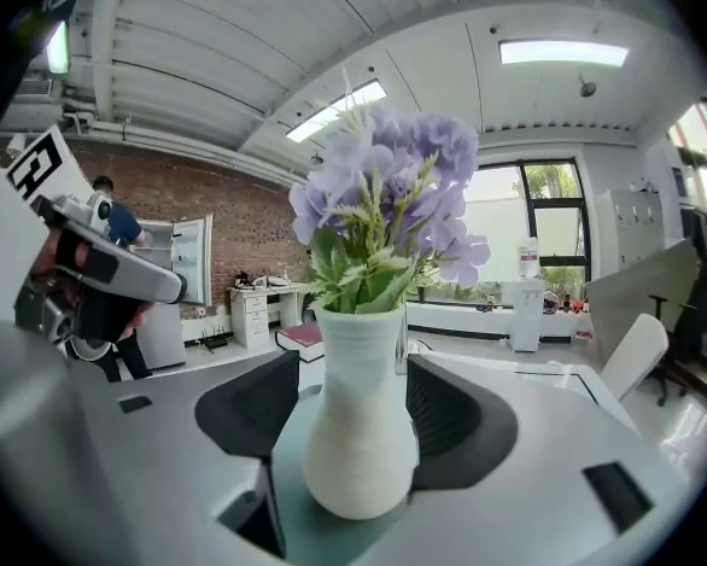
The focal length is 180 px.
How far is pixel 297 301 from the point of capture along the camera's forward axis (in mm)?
2745

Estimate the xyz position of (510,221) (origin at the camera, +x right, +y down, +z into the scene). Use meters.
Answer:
(2.256, -0.839, 2.033)

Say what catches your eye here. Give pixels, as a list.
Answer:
- potted flower [357,449]

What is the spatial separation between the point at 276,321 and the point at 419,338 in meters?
2.277

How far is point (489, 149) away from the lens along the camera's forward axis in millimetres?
1822

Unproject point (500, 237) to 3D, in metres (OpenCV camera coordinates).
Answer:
(2.114, -0.626, 2.155)

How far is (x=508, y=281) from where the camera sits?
214.8 centimetres

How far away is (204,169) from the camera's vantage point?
181.8 cm

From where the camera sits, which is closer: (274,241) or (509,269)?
(509,269)

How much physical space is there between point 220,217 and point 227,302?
1.217 meters

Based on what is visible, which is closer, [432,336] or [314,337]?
[314,337]

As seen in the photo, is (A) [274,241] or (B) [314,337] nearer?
(B) [314,337]

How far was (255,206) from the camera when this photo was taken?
2554 mm

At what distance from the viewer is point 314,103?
1.487 metres

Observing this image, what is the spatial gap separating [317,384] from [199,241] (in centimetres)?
167.4

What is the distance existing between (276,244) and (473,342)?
3.365m

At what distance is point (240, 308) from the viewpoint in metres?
2.082

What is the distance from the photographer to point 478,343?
6.785 feet
